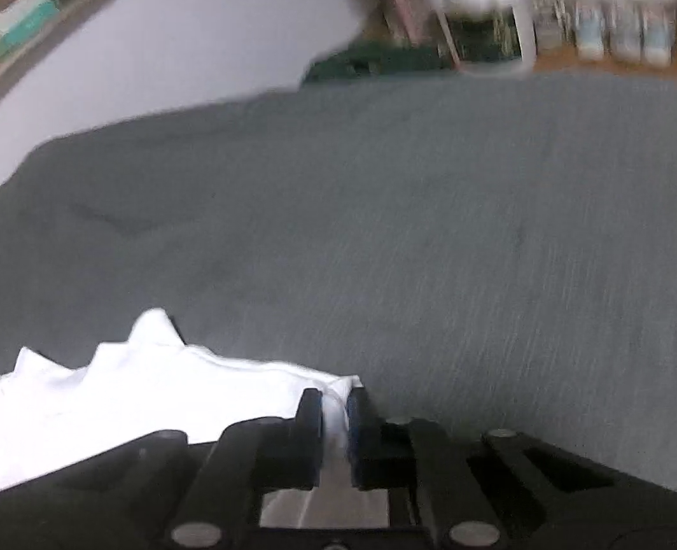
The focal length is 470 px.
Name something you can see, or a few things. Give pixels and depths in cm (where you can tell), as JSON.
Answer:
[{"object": "white bucket", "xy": [481, 13], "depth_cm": 107.2}, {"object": "garment", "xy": [125, 401]}, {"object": "sheet", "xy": [519, 261], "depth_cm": 19.7}]

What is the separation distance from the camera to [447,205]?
23.2 centimetres

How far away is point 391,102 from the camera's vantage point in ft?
0.996

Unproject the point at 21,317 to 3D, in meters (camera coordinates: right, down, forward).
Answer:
(-0.282, 0.035, 0.353)

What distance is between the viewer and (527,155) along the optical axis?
0.230 metres

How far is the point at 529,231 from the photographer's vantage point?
20.3cm

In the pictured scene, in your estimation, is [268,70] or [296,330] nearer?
[296,330]

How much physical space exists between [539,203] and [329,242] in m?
0.109

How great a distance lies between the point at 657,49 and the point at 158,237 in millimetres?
1464

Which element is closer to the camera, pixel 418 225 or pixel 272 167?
pixel 418 225

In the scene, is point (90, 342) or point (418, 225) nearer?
point (418, 225)

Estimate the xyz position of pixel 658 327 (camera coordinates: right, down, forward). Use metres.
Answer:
(0.124, 0.019, 0.153)

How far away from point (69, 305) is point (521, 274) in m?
0.318

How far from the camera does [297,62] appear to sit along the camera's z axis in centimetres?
128.9

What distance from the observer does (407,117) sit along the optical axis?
28.7cm

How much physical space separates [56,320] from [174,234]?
0.408 feet

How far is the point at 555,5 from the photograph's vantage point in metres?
1.221

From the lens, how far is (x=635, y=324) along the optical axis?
15.8 cm
